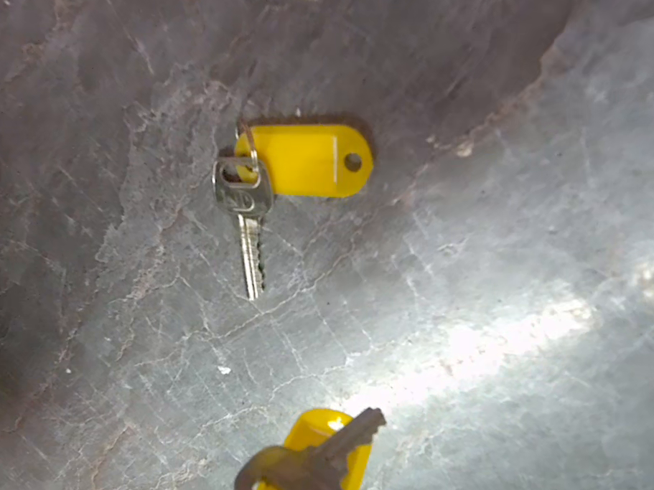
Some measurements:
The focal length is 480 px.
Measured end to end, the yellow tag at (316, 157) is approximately 3.8 cm.
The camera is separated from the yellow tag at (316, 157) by 16.1 cm.
